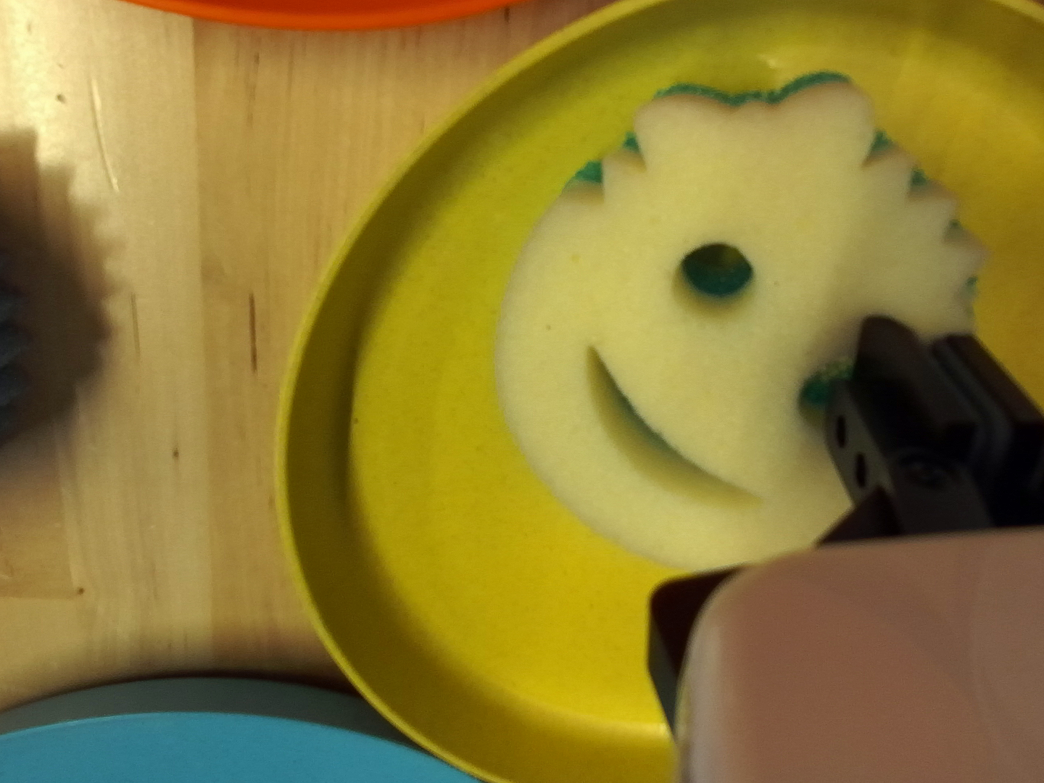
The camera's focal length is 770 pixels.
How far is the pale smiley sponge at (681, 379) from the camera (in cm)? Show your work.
Physical span ≈ 9.8 cm
Opposite edges: (577, 517), (874, 126)
Span in the image = sqrt((874 - 577)^2 + (517 - 126)^2) = 491 px
Depth = focal length * physical span / span in the image = 770 * 9.8 / 491 = 15.4 cm
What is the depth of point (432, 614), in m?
0.23
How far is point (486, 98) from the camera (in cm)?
15.0
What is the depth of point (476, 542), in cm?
22.2
